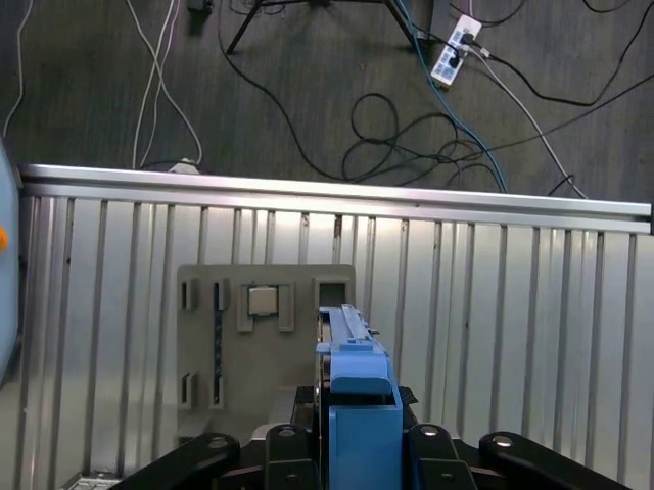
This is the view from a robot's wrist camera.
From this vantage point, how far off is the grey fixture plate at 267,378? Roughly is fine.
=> 19 inches
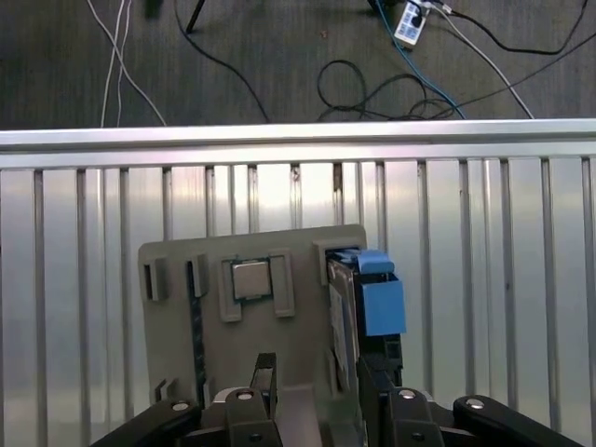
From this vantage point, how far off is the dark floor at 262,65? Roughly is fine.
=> 48 inches
